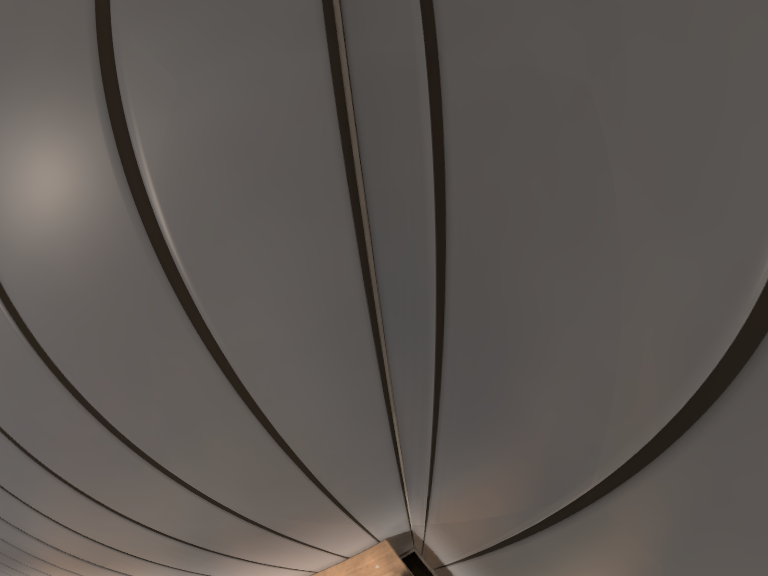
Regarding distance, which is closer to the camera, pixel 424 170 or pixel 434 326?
pixel 424 170

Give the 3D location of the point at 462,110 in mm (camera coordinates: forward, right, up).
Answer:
(72, 22, 49)

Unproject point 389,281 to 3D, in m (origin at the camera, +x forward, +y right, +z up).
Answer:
(0.162, 0.003, 0.003)

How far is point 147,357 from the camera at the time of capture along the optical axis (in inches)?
4.80

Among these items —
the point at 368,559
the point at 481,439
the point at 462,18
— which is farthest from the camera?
the point at 368,559

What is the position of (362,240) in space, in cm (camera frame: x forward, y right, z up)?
(16.5, -1.2, 2.6)

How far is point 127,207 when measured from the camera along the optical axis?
0.298 feet

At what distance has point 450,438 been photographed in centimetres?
17.2

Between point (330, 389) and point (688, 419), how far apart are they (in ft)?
0.670

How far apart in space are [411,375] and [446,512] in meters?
0.209

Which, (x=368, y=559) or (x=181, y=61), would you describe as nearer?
(x=181, y=61)

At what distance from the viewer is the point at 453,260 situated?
105 mm

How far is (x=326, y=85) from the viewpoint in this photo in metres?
0.113

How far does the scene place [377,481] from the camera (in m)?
0.344

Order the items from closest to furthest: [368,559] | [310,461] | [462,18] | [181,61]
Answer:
1. [462,18]
2. [181,61]
3. [310,461]
4. [368,559]

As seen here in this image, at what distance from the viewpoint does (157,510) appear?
0.167 m

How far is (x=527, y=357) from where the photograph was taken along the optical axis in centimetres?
8.9

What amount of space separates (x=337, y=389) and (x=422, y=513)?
368mm

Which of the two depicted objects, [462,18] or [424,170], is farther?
[424,170]

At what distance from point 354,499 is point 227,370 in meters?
0.308

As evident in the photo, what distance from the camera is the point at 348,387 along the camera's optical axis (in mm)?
216

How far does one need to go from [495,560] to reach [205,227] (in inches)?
13.83

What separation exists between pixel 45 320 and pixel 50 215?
0.054m
